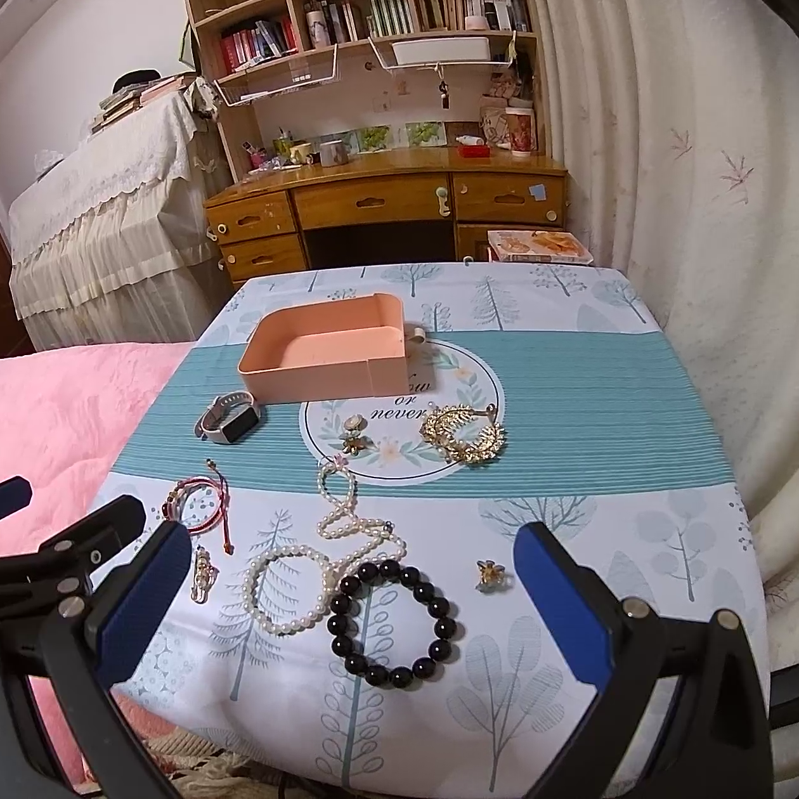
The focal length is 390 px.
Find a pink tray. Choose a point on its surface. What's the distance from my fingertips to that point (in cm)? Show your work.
Where the fingertips would meet: pixel (356, 518), depth ≈ 12.9 cm
Pink tray: pixel (324, 350), depth ≈ 46.6 cm
Ahead = object depth − fingertip depth = 46.6 − 12.9 = 33.7 cm
Right of the fingertips ≈ -3.5 cm
Down from the fingertips ≈ -10.9 cm
Total distance = √(ahead² + right² + down²) = √(33.7² + (-3.5)² + (-10.9)²) = 35.6 cm
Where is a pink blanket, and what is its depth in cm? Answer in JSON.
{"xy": [53, 419], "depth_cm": 73.2}
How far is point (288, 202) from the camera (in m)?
1.102
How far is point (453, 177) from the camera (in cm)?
93.2
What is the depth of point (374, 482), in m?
0.322
